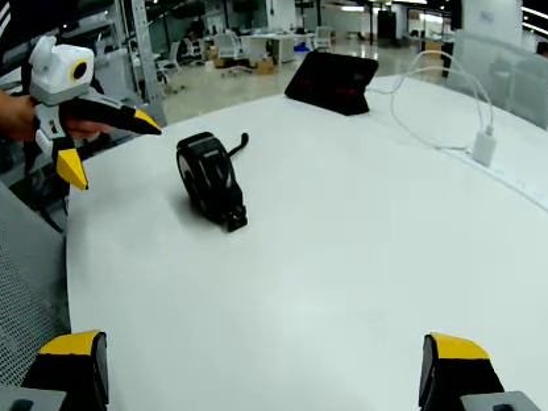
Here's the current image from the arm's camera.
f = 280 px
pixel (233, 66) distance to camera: 4231 millimetres
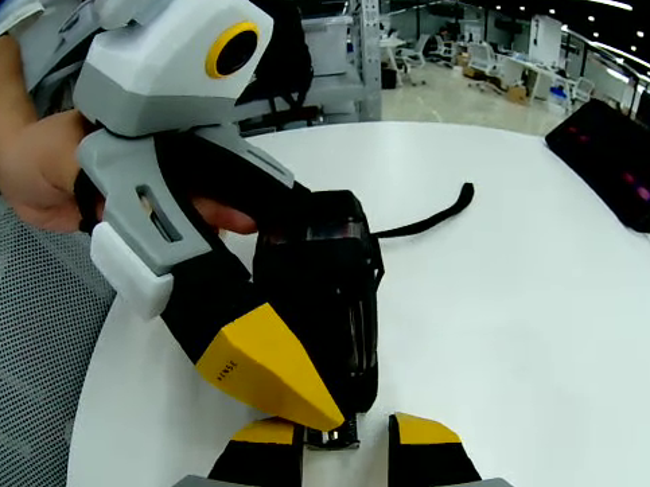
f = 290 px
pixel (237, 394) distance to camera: 79 millimetres
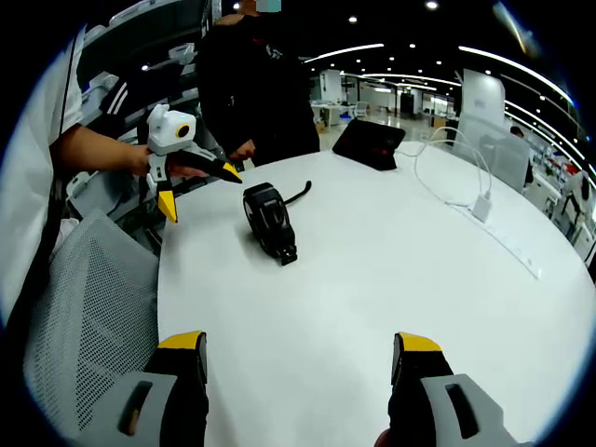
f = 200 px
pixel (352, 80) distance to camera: 4136 millimetres
